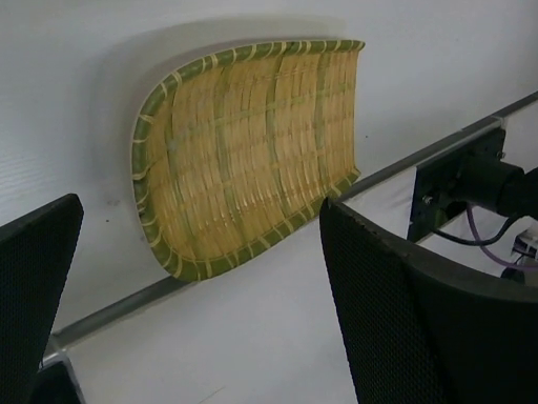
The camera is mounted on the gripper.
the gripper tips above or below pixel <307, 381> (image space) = above
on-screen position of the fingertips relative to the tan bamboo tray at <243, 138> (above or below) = below
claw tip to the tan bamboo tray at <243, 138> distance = 177 millimeters
